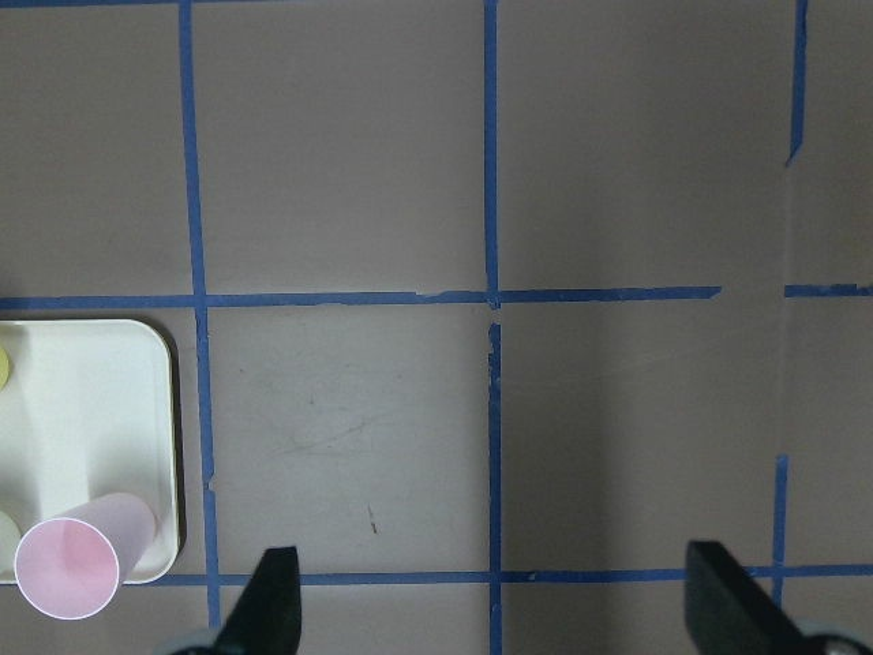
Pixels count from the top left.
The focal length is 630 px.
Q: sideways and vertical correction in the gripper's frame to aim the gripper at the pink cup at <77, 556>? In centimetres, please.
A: 28.9 to the left; 14.8 down
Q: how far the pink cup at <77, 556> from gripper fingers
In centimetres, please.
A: 44.1
